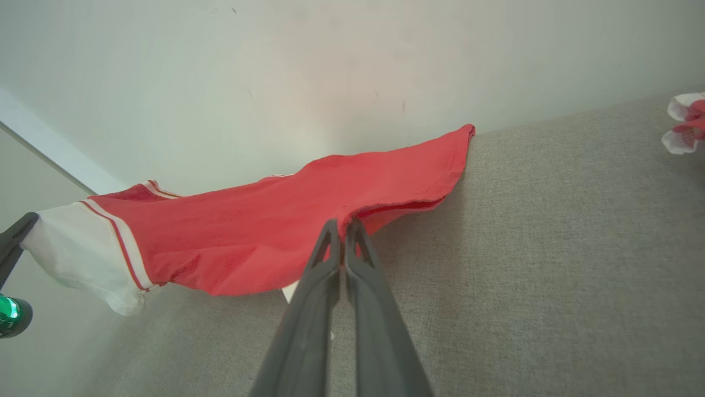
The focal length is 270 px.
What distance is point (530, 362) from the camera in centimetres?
13.6

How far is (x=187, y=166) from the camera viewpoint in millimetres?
759

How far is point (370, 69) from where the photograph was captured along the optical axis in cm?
43.4

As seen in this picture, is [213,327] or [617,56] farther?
[617,56]

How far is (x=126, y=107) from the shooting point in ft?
2.200

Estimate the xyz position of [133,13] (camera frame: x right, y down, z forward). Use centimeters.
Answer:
(-41.4, -38.7, 48.7)

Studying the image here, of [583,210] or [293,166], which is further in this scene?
[293,166]

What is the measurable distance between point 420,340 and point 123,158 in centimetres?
104.6

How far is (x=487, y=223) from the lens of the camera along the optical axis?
0.209 m

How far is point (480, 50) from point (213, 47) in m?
0.457

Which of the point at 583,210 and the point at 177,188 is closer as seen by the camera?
the point at 583,210

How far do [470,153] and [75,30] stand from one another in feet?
2.782

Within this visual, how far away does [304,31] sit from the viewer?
0.424 metres

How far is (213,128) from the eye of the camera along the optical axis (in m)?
0.631

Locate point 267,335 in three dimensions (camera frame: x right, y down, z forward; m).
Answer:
(-0.073, 0.100, 0.232)

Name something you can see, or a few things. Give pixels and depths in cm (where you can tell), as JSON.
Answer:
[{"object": "pale wall", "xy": [331, 66], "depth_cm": 45.0}, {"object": "garment", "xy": [265, 232]}]

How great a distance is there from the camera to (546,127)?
26.8cm

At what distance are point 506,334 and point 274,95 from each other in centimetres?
53.4
